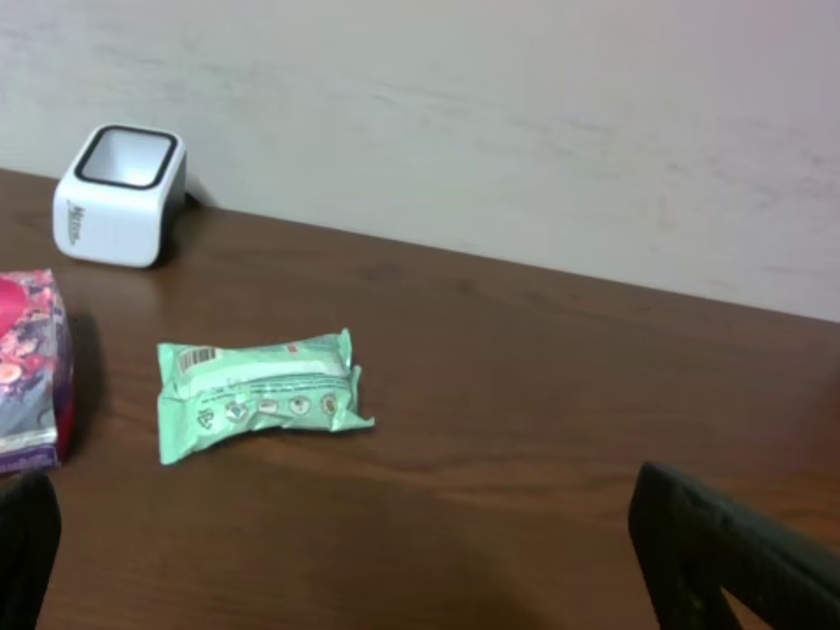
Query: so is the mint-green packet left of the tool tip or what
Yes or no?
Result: yes
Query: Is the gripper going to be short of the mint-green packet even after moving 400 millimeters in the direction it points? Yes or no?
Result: no
